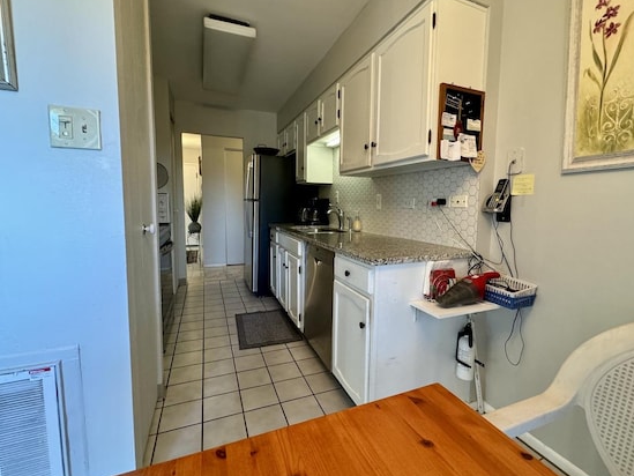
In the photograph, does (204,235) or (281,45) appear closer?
(281,45)

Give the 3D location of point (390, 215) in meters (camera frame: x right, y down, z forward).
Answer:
(0.61, -0.19, 2.43)

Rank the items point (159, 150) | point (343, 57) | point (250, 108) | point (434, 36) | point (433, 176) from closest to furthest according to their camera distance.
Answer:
point (434, 36), point (433, 176), point (343, 57), point (159, 150), point (250, 108)

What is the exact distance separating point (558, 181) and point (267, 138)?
416 centimetres

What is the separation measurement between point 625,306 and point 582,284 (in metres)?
0.16

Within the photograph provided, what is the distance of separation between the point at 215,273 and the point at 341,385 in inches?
146

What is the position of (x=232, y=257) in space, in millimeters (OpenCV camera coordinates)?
(-1567, 349, 5772)

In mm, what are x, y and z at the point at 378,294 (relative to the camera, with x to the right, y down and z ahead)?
(308, 274, 1476)

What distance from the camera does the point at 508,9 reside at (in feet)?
4.91

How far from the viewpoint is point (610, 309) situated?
45.5 inches

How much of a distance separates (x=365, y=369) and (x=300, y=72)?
3.03 meters

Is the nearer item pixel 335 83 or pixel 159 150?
pixel 335 83

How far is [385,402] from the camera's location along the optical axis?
0.68 meters

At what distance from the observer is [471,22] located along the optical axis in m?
1.49

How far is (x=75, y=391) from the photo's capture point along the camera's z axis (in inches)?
42.9

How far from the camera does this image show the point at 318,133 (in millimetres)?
2957

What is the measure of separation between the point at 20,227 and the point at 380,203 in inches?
85.9

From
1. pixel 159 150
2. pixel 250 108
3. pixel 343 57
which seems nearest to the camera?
pixel 343 57

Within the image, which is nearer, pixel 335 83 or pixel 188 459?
pixel 188 459

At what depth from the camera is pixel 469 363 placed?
159 centimetres

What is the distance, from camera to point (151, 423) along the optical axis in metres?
1.68

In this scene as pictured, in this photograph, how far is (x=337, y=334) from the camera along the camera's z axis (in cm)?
187

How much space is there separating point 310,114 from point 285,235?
134 centimetres
